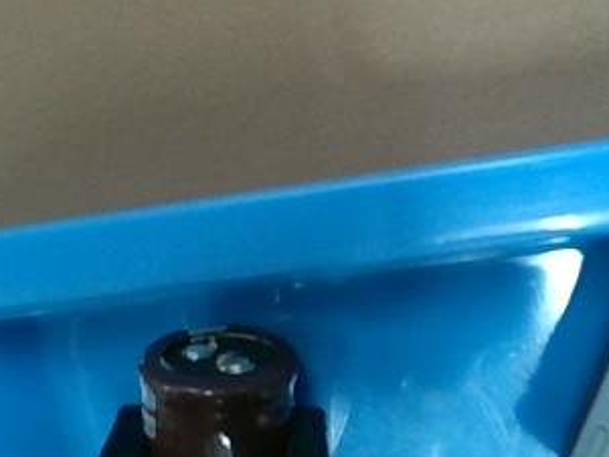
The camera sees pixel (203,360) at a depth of 0.142 m.
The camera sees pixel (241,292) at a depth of 0.158 m.
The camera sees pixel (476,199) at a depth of 0.118 m.
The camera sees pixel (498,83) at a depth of 0.145 m.
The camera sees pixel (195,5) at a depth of 0.148 m.
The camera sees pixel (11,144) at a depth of 0.159 m.
